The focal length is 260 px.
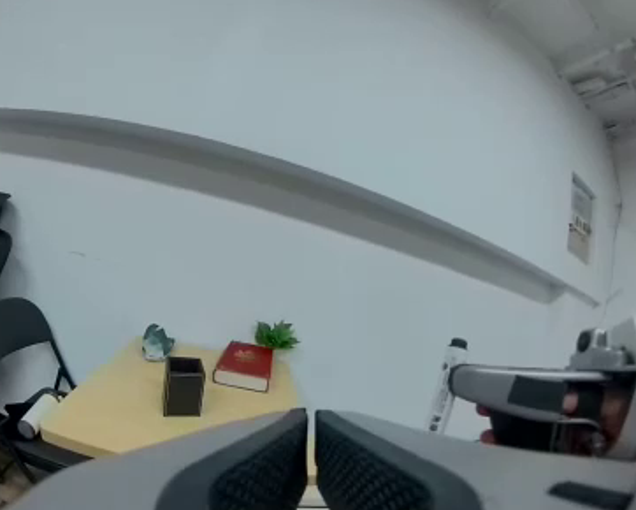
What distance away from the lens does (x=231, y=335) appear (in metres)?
1.002

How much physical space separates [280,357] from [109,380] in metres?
0.648

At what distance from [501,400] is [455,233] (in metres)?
1.192

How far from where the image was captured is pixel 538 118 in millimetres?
1307

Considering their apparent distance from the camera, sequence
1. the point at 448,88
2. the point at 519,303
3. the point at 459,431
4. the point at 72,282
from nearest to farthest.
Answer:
the point at 72,282 < the point at 448,88 < the point at 459,431 < the point at 519,303

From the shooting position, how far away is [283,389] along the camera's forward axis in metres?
0.801

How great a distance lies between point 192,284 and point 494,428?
102.0cm

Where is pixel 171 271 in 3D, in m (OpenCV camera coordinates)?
(-0.566, 0.057, 0.942)

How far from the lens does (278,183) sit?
3.425 ft

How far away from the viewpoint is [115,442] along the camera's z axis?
0.368 metres

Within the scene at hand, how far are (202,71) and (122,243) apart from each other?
27.99 inches

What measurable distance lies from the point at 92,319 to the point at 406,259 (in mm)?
1387

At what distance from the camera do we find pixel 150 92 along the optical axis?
772 mm

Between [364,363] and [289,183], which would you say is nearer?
[289,183]

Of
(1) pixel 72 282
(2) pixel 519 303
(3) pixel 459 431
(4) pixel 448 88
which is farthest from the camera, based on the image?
(2) pixel 519 303

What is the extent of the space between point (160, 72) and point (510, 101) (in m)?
1.723

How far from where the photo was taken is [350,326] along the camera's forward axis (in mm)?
1131

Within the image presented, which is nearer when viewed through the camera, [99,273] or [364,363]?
[99,273]

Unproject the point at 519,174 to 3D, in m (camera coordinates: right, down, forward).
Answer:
(1.085, -0.453, 1.230)

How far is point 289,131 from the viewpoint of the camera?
0.903 meters

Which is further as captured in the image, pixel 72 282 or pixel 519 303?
pixel 519 303

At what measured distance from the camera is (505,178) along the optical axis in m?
1.195

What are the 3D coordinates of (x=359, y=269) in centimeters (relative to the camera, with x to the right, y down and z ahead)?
(17.9, 6.4, 113.8)
